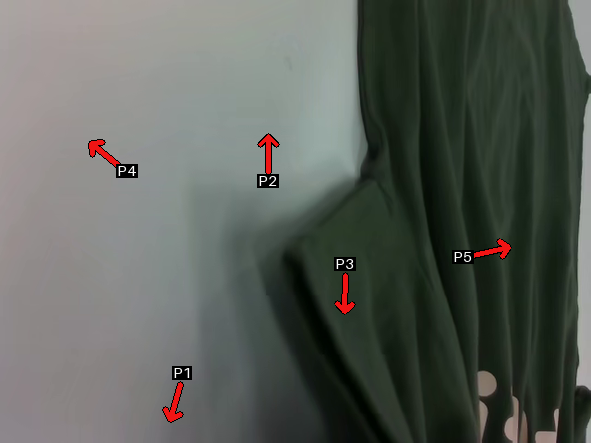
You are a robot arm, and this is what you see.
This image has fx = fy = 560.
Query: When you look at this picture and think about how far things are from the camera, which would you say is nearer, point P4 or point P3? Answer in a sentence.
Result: Of point P4 and point P3, the one in front from the camera's view is point P4.
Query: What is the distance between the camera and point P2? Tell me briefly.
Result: Point P2 lies at roughly 7.3in from the camera.
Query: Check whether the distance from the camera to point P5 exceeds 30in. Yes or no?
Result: No
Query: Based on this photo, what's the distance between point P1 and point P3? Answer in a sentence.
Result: Point P1 and point P3 sit about 3.1in from each other.
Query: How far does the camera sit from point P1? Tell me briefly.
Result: The range from the camera to point P1 is 5.7in.
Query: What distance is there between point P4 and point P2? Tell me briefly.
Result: distance from point P4 to point P2 is roughly 2.6in
